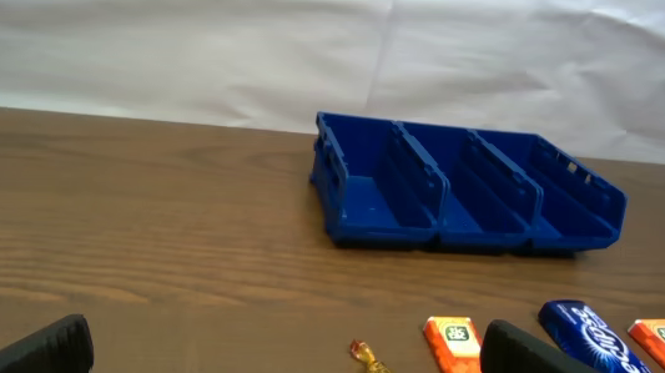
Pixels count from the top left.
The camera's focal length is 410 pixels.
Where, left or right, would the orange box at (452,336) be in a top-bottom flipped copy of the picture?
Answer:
right
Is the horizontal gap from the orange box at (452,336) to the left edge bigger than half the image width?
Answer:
yes
